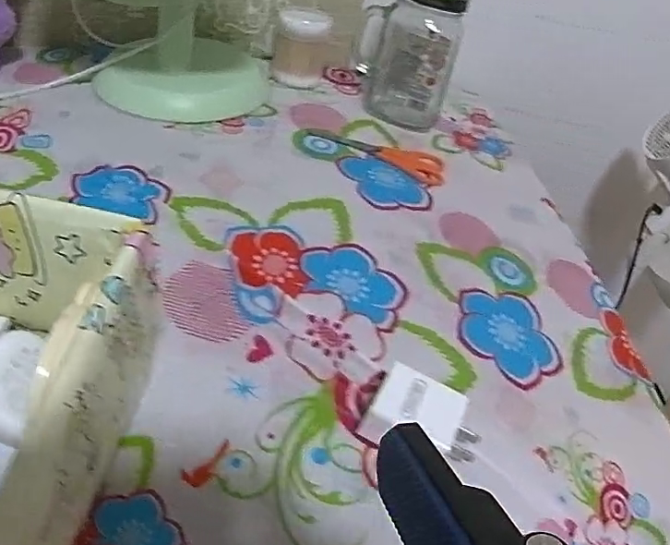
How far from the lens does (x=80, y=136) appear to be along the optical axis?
1.408ft

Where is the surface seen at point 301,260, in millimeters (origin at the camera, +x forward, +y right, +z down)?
(373, -22, -7)

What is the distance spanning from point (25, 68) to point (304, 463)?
0.496 metres

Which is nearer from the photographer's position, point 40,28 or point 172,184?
point 172,184

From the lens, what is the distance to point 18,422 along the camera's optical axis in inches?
8.20

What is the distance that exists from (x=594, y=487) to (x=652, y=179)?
2.361 ft

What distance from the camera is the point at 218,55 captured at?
0.548 metres

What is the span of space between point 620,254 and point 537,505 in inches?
31.26

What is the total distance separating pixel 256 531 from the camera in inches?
9.24

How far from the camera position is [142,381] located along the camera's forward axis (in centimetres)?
26.2

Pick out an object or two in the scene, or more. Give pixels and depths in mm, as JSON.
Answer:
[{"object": "yellow cartoon-print fabric box", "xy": [84, 375], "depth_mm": 167}, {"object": "small cotton-swab tub", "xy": [301, 61], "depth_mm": 561}, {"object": "white charger", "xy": [416, 407], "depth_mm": 277}]

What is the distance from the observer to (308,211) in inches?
16.39

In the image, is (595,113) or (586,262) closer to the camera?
(586,262)

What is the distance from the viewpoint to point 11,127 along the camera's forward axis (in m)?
0.417

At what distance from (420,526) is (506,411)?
0.244 metres

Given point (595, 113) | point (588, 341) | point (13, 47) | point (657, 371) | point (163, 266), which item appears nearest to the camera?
point (163, 266)

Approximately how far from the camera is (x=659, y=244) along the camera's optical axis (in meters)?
0.710

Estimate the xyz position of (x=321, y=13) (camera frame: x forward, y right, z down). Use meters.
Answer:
(0.559, -0.002, -0.271)
